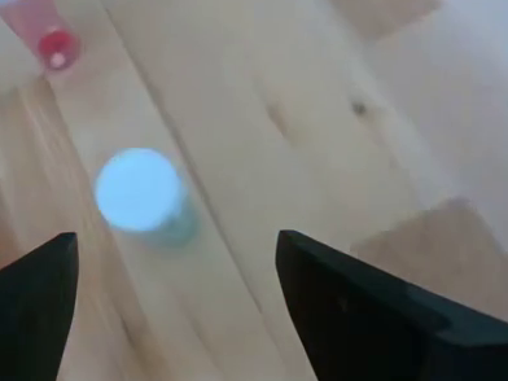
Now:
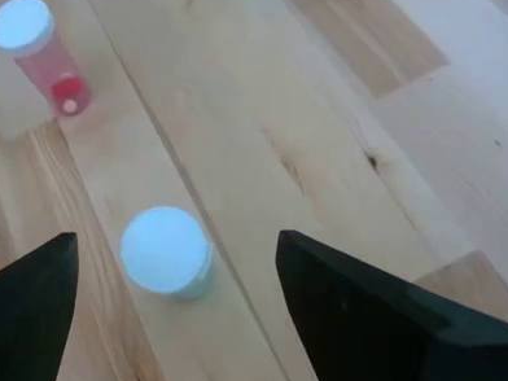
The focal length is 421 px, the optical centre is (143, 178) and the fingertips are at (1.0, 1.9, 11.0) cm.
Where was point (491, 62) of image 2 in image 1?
[488, 4]
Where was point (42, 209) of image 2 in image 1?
[31, 164]
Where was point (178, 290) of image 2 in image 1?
[160, 238]
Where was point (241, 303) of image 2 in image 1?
[222, 249]
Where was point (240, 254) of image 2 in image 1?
[220, 201]
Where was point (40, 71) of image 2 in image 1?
[23, 22]
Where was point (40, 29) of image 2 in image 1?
out of view
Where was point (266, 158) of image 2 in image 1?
[252, 110]
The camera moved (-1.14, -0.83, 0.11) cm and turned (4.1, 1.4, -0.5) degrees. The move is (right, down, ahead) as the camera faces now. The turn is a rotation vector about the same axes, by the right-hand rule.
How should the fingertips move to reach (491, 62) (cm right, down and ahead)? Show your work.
Same point in image 1: (488, 4)
Lens distortion: small
Without the rotation = (488, 4) rotated by (-4.1, -1.4, 0.5) degrees = (464, 44)
Parallax in x = 464 - 491 = -27 px
Pixels from centre = 464 - 143 = 321 px
Depth = (focal length × move right - pixels from centre × move ahead) / parallax = (421 × (-1.14) - 321 × 0.11) / (-27) = (-479.94 - 35.31) / (-27) = -515.25 / (-27) = 19.1 cm
Right of the camera ≈ 16.0 cm
Down from the camera ≈ -5.3 cm
Offset = (right, down, depth) - fingertips = (16.0, -5.3, 19.1) - (1.0, 1.9, 11.0) = (15.0, -7.2, 8.1) cm
Is that point where the fingertips would close? no
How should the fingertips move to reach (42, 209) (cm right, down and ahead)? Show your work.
Same point in image 1: (31, 164)
Lens distortion: small
Without the rotation = (31, 164) rotated by (-4.1, -1.4, 0.5) degrees = (20, 193)
Parallax in x = 20 - 42 = -22 px
Pixels from centre = 20 - 143 = -123 px
Depth = (focal length × move right - pixels from centre × move ahead) / parallax = (421 × (-1.14) - (-123) × 0.11) / (-22) = (-479.94 - (-13.53)) / (-22) = -466.41 / (-22) = 21.2 cm
Right of the camera = (x - centre x) × depth / focal length = (42 - 143) × 21.2 / 421 = -5.1 cm
Down from the camera = (y - centre y) × depth / focal length = (209 - 178) × 21.2 / 421 = 1.6 cm
Offset = (right, down, depth) - fingertips = (-5.1, 1.6, 21.2) - (1.0, 1.9, 11.0) = (-6.1, -0.3, 10.2) cm
Is that point where the fingertips would close? no
